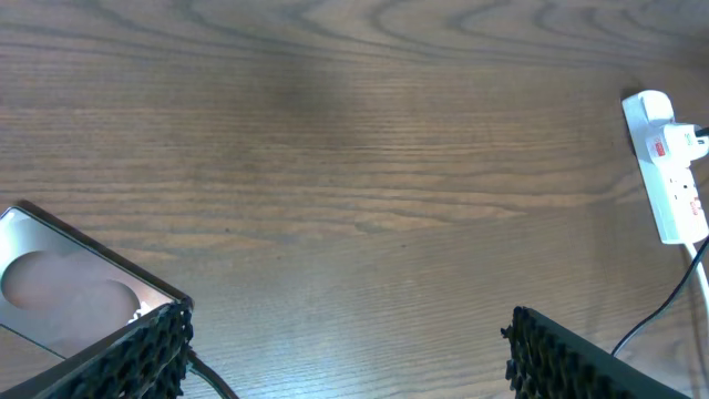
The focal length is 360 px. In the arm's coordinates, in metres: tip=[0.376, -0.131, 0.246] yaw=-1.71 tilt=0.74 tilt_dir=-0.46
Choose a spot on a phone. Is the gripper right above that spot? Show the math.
Phone: pixel (78, 293)
Where the gripper would land: (278, 296)
Error right in the picture ≈ -0.159 m
Error up in the picture ≈ 0.003 m
Picture right, in the arm's axes = (cos(yaw), sin(yaw)) = (cos(-1.71), sin(-1.71)) = (-0.139, -0.990)
Picture up, in the arm's axes = (-sin(yaw), cos(yaw)) = (0.990, -0.139)
Move = error right × picture right + error up × picture up = -0.159 × (-0.139, -0.990) + 0.003 × (0.990, -0.139) = (0.025, 0.157) m
New position = tip + move = (0.376, -0.131) + (0.025, 0.157) = (0.401, 0.026) m
Length of the move = √(0.025² + 0.157²) = 0.159 m
Lined up (within 0.02 m)? 0.159 ≥ 0.02, so no
